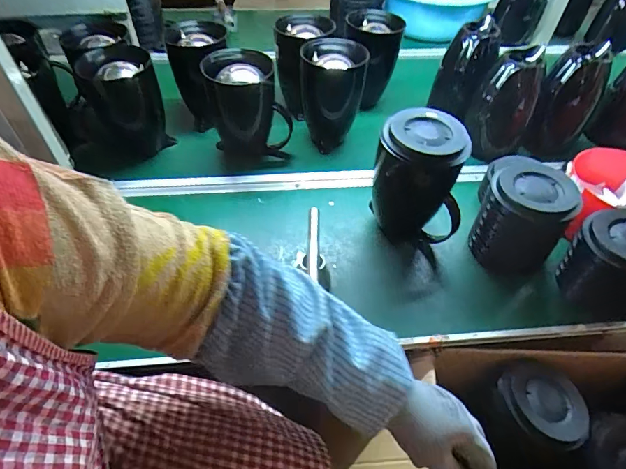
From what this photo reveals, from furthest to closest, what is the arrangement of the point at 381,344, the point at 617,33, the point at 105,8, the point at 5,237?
the point at 617,33 > the point at 105,8 > the point at 381,344 > the point at 5,237

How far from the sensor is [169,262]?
0.928 feet

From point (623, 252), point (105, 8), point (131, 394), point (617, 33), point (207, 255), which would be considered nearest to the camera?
point (207, 255)

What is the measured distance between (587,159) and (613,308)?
0.924ft

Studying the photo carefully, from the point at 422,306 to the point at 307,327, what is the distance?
0.300 metres

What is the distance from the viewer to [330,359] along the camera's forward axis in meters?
0.350

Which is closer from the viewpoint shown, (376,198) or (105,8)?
(376,198)

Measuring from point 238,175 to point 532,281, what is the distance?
55.4 centimetres

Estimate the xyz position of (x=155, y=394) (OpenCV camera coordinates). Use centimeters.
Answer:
(-17.2, 17.4, 42.1)

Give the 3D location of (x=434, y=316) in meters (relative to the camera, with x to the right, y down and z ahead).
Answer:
(0.182, 0.124, 0.590)

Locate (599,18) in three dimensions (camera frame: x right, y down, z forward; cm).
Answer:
(89.9, -68.1, 123.9)

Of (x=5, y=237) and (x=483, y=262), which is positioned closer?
(x=5, y=237)

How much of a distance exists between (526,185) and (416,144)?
19.4cm

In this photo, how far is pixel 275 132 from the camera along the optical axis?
798 mm

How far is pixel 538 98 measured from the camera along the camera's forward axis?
2.559 feet

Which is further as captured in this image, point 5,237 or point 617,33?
point 617,33

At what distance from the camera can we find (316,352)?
0.346 meters

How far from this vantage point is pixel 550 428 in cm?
52.7

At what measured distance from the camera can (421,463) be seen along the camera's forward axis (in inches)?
14.98

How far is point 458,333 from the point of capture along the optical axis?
22.38 inches

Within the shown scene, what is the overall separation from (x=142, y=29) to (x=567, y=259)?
3.669 ft

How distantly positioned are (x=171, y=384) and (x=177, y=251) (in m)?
0.229

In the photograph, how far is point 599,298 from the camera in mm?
580
